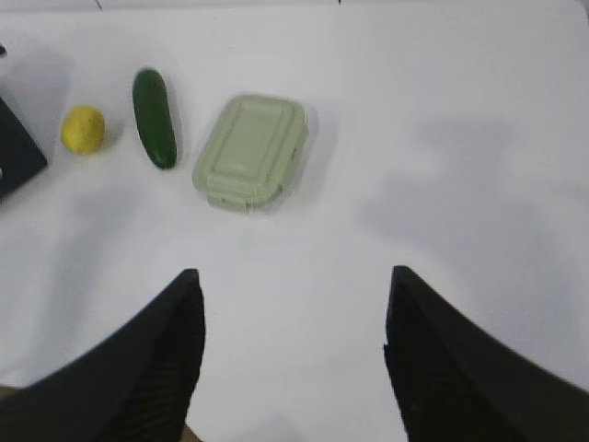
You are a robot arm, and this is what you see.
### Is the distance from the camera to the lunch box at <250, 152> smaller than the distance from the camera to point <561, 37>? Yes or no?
yes

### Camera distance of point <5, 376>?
47 cm

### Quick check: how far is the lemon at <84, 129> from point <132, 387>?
57 cm

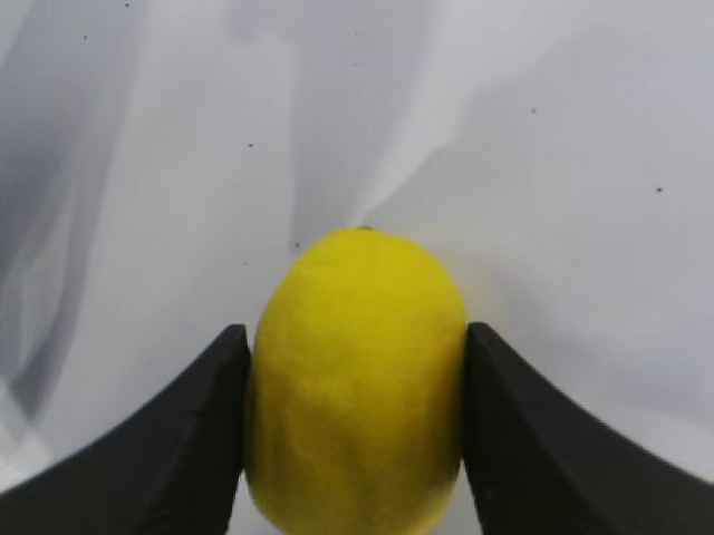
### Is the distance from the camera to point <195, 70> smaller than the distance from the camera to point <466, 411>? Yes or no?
no

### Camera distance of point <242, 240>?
16 cm

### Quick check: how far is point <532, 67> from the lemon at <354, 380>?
8 cm

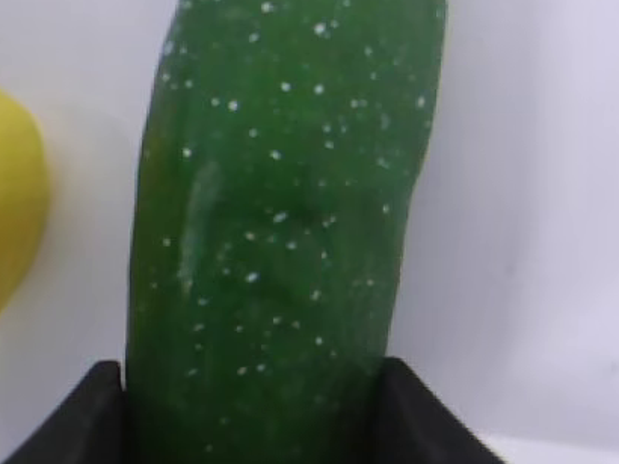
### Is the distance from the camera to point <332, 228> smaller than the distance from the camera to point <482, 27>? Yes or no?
yes

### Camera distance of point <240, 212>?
9 cm

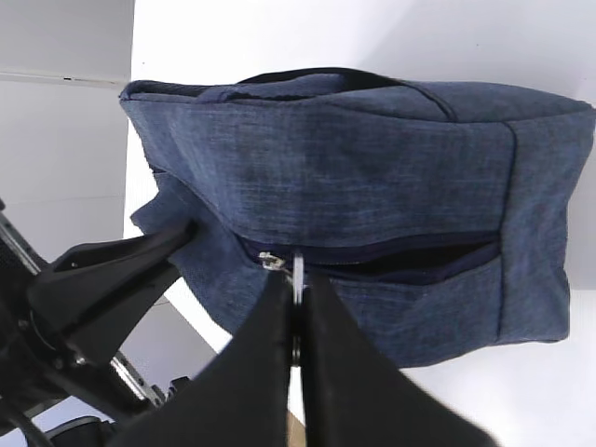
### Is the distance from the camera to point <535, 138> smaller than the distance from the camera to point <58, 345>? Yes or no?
yes

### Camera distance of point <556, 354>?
27 cm

